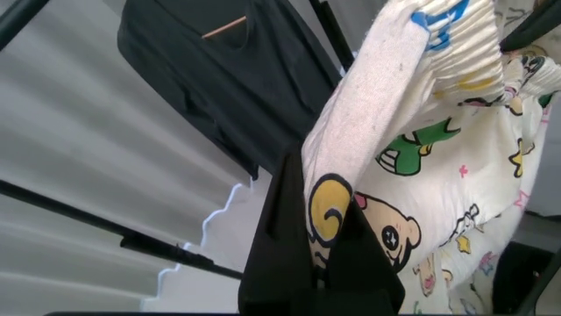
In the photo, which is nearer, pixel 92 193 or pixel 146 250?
pixel 146 250

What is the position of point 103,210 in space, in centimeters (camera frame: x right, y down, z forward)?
(-75.2, 21.2, 120.1)

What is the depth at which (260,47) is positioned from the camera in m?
0.54

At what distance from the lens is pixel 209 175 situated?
1451 mm

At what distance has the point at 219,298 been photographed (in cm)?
131.2

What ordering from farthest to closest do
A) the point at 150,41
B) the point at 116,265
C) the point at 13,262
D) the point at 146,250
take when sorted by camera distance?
1. the point at 116,265
2. the point at 13,262
3. the point at 146,250
4. the point at 150,41

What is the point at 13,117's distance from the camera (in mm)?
906

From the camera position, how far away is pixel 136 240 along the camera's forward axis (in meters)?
0.66

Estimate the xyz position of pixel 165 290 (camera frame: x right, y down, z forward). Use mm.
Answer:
(-615, 696, 1513)

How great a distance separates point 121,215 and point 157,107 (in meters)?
0.52

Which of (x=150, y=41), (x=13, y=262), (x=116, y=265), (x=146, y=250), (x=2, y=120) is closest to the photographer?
(x=150, y=41)

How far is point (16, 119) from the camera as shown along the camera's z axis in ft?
3.01

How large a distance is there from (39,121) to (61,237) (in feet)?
1.61

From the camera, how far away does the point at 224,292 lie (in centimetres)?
131.5

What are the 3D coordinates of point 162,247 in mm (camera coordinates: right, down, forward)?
(-295, 218, 711)

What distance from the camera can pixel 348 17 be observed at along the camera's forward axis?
4.832 feet

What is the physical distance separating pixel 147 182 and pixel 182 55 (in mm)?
860

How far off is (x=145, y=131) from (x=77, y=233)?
0.51m

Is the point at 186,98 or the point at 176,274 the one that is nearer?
the point at 186,98

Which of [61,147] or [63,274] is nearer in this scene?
[61,147]

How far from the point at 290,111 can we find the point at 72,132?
85.8cm

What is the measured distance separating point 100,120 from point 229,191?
72.5cm

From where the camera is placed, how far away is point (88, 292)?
50.86 inches
